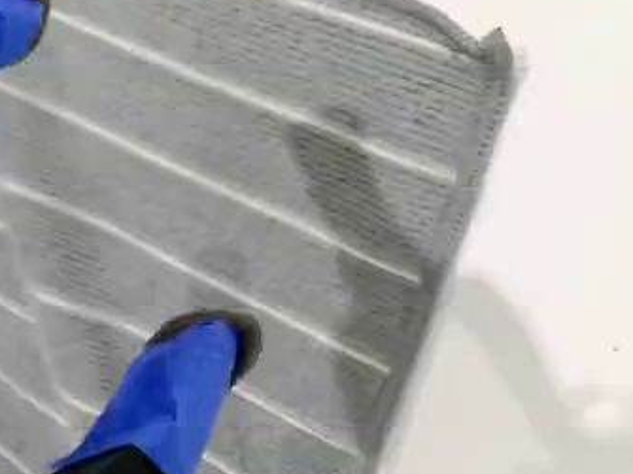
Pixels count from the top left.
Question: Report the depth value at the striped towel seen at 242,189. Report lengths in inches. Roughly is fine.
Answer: 8 inches

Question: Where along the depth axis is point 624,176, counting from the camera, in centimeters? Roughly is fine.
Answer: 17 centimeters

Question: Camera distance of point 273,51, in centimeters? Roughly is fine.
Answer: 19 centimeters

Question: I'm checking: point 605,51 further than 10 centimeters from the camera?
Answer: Yes

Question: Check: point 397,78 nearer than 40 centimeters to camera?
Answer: Yes

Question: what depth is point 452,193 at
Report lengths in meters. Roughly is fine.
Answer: 0.18 meters

